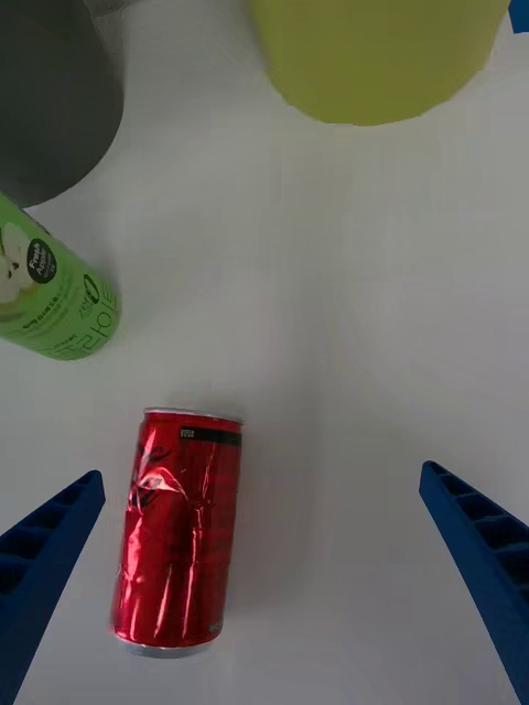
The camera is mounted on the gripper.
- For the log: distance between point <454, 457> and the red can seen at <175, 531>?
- approx 14.4 cm
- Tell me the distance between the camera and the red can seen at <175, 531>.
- I'd estimate 18.9 cm.
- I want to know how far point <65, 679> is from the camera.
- About 22.9 cm.
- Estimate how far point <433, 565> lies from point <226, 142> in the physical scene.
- About 29.3 cm apart.
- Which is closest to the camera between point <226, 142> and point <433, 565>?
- Going with point <433, 565>.
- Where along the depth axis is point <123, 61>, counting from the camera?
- It's roughly 34.8 cm from the lens.
